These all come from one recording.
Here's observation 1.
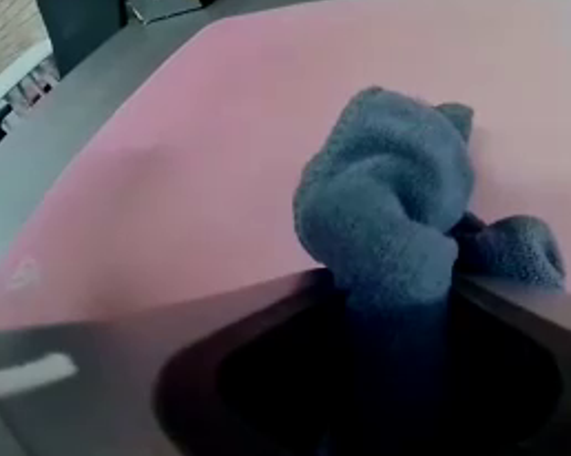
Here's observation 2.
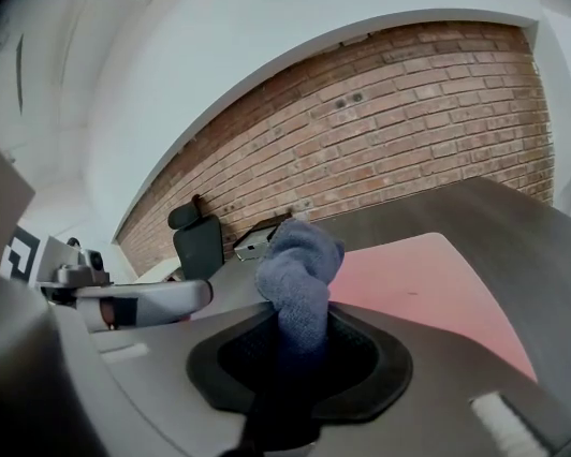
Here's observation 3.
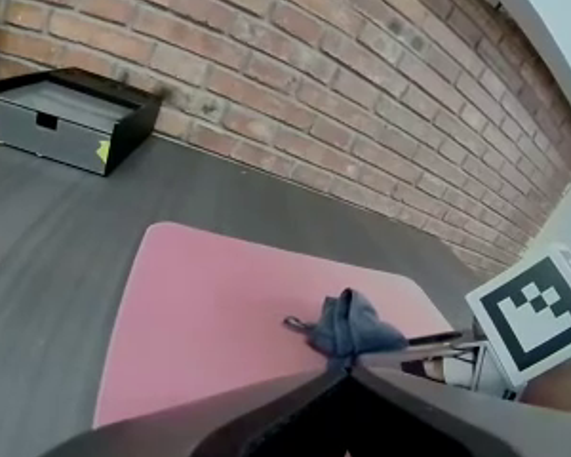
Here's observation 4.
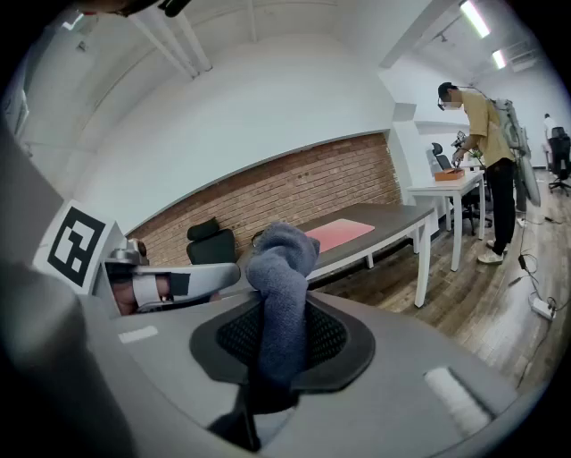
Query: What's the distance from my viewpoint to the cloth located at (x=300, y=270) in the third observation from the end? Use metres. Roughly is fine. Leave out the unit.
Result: 0.10
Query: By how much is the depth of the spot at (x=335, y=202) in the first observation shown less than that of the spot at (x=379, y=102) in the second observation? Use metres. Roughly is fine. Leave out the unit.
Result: 0.35
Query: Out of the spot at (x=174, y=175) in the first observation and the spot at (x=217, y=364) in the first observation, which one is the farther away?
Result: spot at (x=174, y=175) in the first observation
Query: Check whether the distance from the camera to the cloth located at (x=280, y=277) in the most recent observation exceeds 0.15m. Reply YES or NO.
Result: NO
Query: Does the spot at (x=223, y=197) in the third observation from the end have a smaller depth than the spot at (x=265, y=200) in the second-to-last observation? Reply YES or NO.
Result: NO
